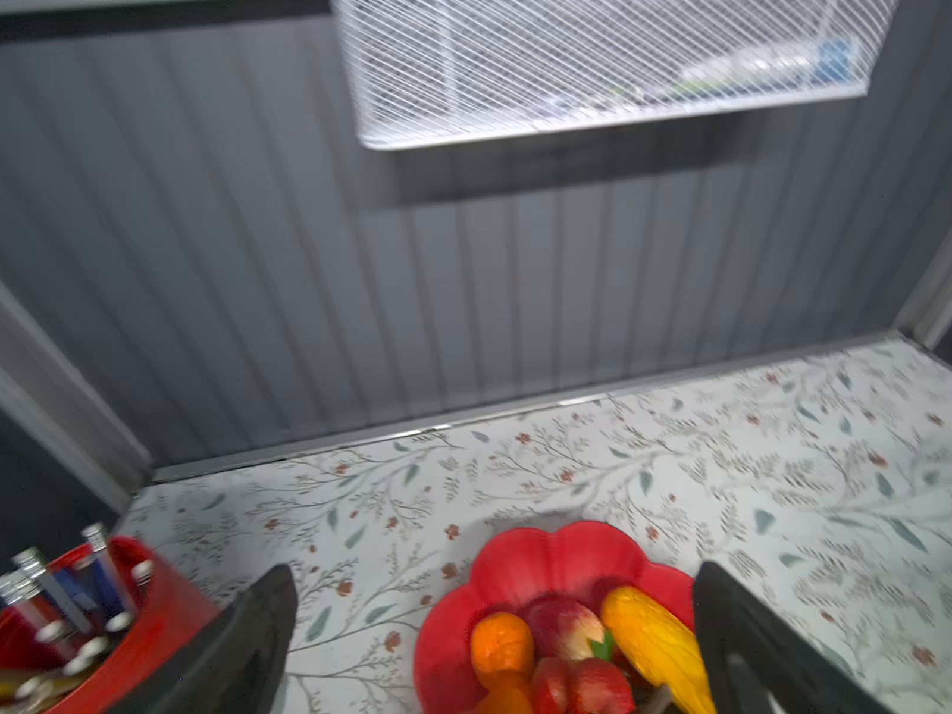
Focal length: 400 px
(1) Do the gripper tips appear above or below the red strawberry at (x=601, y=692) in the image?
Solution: Above
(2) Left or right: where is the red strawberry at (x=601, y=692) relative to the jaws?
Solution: Right
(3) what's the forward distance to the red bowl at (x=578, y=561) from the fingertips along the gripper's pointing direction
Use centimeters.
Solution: 19.3 centimeters
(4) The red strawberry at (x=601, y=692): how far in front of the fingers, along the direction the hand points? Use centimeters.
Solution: 6.6 centimeters
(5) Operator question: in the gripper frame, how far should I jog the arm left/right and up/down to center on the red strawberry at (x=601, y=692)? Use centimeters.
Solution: 6.6 centimeters to the right / 18.4 centimeters down
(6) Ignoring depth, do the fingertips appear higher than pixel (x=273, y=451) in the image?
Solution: No
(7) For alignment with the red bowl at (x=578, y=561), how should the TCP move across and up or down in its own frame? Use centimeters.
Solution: 8.3 centimeters to the right / 24.0 centimeters down
